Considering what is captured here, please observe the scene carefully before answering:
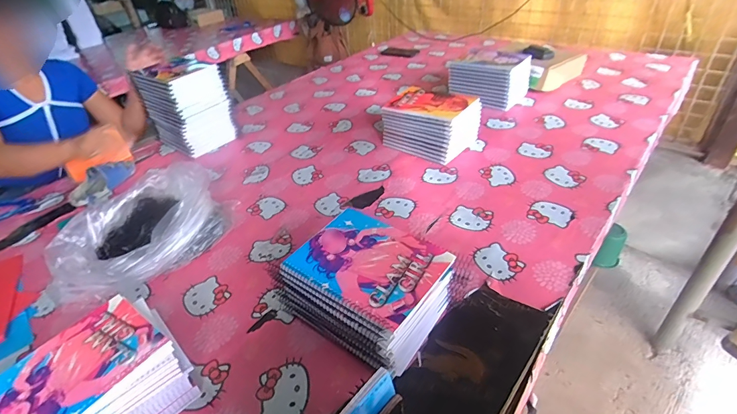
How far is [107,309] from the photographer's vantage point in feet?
1.769

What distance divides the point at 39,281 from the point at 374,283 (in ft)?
2.313

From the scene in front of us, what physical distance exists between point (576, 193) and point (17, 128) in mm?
1465

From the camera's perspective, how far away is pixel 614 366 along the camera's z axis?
1.453 m

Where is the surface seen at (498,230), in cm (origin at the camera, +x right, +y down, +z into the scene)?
(25.2, 4.6, 73.6)

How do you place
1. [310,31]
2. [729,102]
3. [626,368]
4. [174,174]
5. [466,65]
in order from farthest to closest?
[310,31] → [729,102] → [626,368] → [466,65] → [174,174]

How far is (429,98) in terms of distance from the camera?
38.72 inches

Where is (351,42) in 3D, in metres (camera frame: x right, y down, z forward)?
(-0.111, -1.068, 2.464)

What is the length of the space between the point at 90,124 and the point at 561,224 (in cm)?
143.0

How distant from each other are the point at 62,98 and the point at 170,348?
3.700ft

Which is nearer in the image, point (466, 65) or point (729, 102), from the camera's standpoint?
point (466, 65)

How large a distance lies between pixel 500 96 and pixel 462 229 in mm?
657

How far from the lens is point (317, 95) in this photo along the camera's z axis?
143.2 centimetres

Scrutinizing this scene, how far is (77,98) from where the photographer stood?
122.7cm

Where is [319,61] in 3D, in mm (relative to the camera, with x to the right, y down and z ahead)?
(-329, -988, 2571)

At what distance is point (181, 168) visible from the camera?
0.795m

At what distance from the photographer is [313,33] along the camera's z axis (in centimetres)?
251.0

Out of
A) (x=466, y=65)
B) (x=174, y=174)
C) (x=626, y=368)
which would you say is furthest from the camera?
(x=626, y=368)

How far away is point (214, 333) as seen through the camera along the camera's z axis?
1.998 ft

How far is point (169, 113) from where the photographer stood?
41.95 inches

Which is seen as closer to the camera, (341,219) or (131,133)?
(341,219)

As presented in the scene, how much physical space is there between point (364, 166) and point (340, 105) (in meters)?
0.440

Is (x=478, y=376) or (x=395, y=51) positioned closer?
(x=478, y=376)
